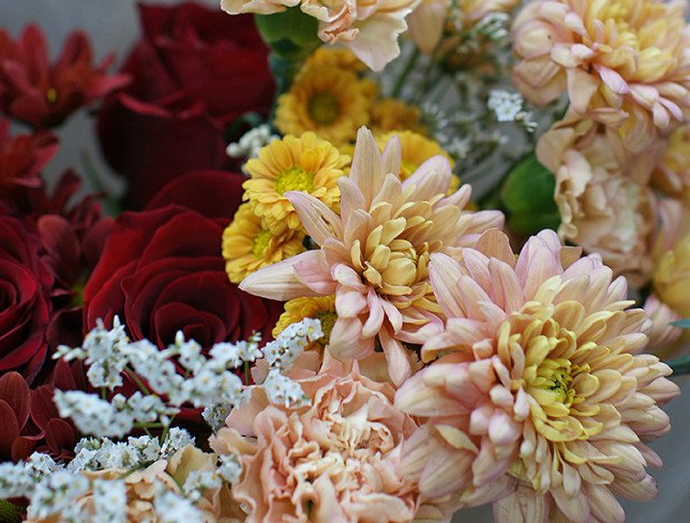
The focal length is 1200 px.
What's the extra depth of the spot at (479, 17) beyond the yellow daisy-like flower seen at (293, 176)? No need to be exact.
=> around 7 cm
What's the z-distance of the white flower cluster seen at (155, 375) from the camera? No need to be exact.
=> around 36 cm
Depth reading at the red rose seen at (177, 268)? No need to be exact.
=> around 44 cm
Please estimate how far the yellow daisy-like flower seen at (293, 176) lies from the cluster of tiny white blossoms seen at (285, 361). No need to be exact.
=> around 8 cm
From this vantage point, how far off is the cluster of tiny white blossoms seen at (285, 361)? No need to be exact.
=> around 38 cm
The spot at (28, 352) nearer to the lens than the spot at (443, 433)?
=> no
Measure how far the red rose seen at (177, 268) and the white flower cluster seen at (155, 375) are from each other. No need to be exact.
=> around 9 cm
